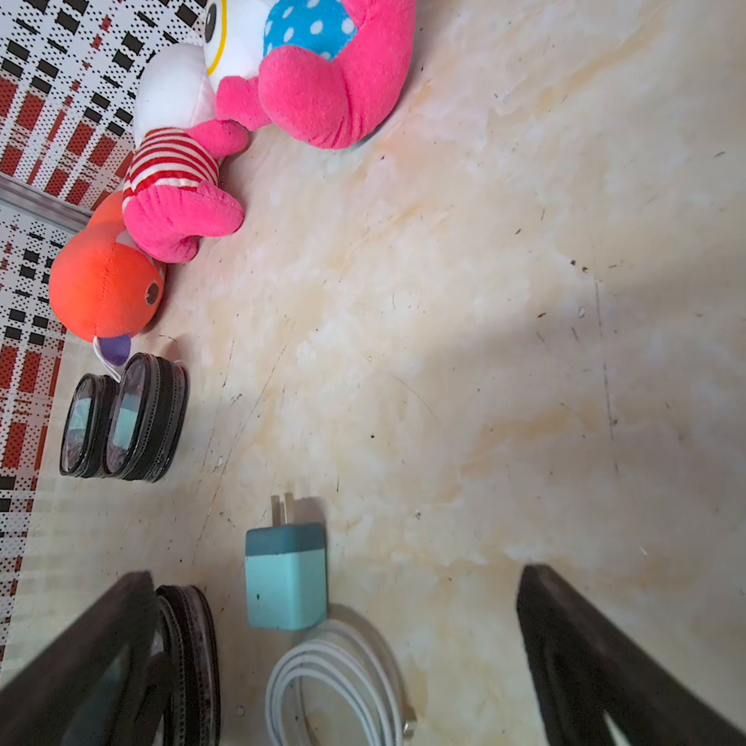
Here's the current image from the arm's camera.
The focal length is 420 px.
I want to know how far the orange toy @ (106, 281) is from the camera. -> Its depth is about 37.9 cm.
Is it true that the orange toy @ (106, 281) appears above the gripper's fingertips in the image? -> Yes.
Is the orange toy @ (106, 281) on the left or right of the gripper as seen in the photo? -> Left, I think.
